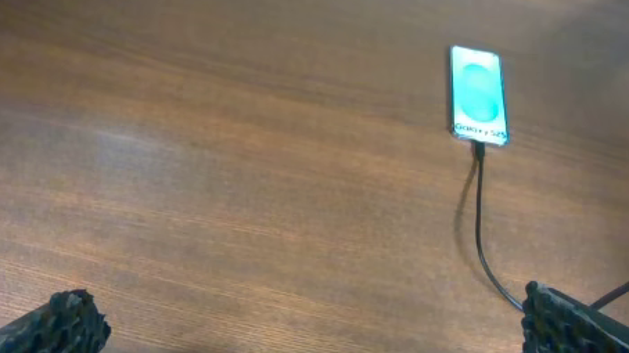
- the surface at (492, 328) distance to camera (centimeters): 44
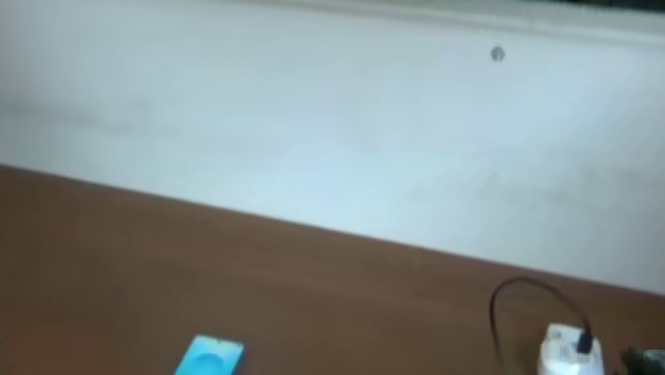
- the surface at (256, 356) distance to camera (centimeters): 81
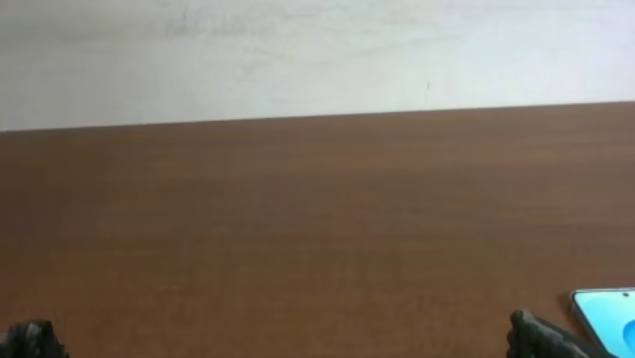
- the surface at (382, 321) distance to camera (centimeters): 32
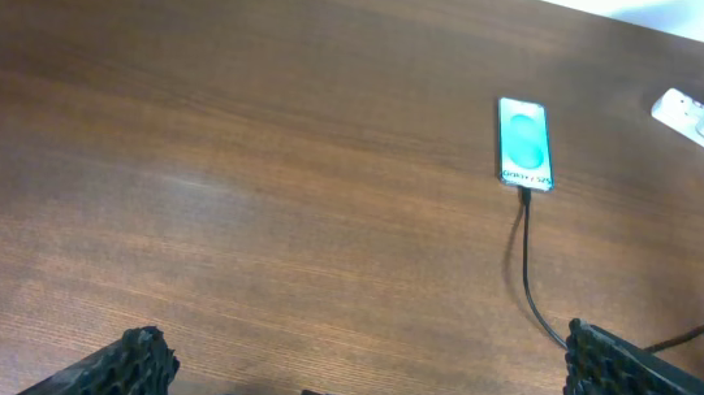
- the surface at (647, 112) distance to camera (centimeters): 64
